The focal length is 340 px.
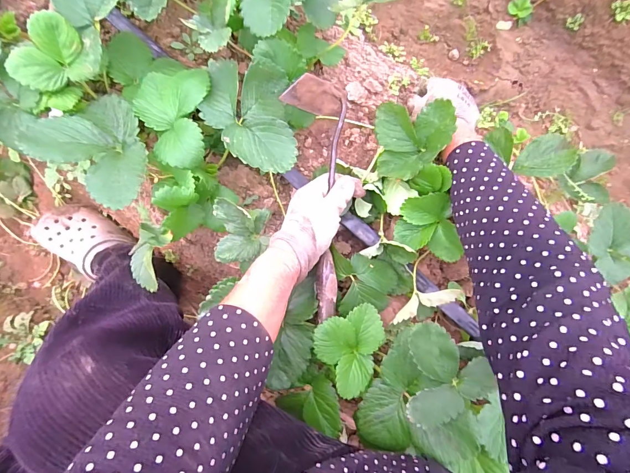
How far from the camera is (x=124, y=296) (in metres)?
0.402

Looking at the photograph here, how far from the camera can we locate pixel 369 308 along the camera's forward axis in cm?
43.1

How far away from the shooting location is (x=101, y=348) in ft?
0.997

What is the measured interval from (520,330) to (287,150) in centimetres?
28.5

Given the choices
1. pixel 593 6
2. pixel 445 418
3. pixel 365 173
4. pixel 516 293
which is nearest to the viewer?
pixel 516 293

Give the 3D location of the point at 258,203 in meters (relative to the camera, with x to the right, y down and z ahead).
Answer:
(-0.082, -0.048, 0.488)

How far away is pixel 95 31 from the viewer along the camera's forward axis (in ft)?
1.273

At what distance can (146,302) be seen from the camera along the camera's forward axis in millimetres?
395

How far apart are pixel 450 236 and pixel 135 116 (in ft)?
1.362

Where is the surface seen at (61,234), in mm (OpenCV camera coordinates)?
(-463, -5, 618)

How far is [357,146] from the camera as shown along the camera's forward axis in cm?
49.9

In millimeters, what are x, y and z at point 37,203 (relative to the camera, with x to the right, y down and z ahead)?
(-583, -69, 711)

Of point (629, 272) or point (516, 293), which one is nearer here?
point (516, 293)

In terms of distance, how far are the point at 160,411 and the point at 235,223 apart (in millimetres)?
219

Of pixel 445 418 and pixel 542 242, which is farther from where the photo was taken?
pixel 445 418

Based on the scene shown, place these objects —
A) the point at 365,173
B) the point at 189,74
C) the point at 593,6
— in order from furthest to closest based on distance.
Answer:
the point at 593,6
the point at 365,173
the point at 189,74

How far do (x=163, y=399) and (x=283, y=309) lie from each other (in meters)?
0.138

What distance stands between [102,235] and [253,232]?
15.07 inches

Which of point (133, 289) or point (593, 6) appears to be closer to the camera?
point (133, 289)

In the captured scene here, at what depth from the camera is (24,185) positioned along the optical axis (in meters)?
0.694

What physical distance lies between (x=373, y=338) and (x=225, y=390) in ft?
0.688

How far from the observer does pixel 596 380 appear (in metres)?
0.191

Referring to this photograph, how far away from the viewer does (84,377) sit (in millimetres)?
276
